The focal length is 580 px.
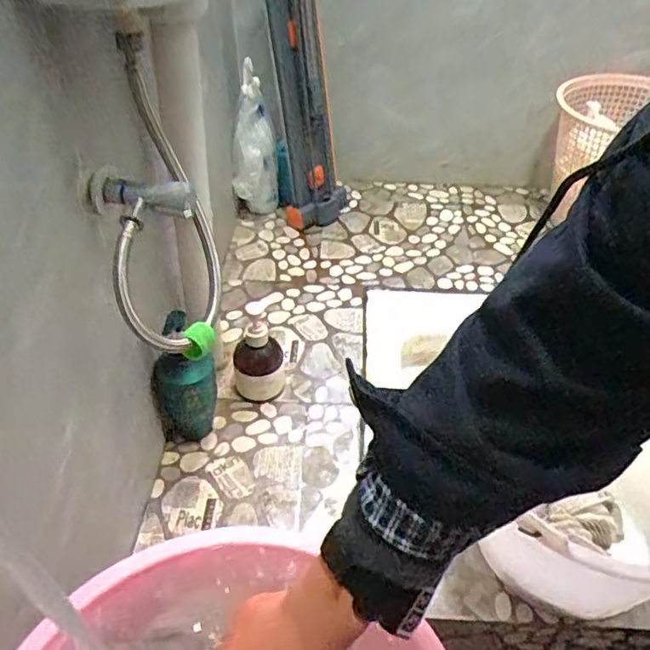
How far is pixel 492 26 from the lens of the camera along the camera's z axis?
1295 millimetres

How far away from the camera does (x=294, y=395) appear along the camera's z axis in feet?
2.836

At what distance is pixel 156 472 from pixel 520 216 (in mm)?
908

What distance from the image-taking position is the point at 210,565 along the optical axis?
1.552ft

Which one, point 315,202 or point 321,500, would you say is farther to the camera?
point 315,202

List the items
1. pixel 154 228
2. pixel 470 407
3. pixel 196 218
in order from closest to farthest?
pixel 470 407, pixel 196 218, pixel 154 228

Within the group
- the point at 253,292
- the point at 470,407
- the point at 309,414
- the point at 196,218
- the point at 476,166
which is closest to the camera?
the point at 470,407

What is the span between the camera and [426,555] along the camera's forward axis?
1.105ft

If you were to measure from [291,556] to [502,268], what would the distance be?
0.787 m

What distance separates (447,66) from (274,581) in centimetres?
114.6

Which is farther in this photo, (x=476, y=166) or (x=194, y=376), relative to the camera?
(x=476, y=166)

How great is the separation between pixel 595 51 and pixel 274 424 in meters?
0.985

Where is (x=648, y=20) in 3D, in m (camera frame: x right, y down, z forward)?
(0.641, -0.603, 1.150)

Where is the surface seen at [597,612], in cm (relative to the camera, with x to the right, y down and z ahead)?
(28.2, 29.8, 60.1)

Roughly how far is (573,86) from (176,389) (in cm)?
93.7

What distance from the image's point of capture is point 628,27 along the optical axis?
3.790ft

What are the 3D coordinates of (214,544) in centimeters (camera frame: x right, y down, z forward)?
(-9.2, 18.3, 48.3)

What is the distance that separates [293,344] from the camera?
36.88 inches

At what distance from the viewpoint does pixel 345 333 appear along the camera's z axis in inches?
38.06

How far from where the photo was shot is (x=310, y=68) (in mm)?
1125

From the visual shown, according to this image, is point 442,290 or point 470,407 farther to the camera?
point 442,290

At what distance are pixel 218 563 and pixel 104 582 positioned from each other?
89 millimetres

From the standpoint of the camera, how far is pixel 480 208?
127.3cm
